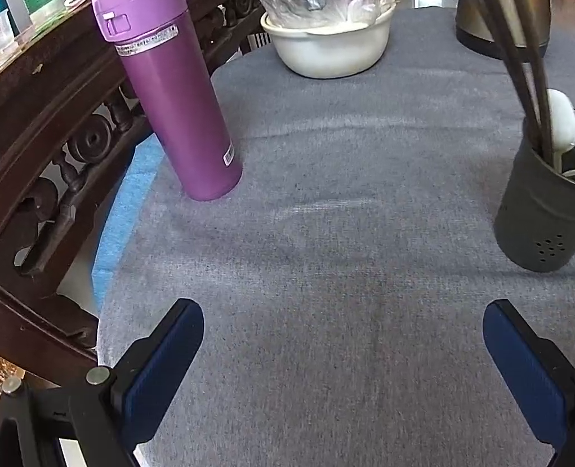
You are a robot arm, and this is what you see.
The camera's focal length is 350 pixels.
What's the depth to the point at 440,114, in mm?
around 317 mm

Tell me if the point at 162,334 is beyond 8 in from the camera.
no

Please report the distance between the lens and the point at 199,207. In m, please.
around 0.312 m

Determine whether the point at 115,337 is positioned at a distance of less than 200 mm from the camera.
no

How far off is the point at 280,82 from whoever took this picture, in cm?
around 41.6 cm

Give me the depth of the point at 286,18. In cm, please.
around 34.1 cm

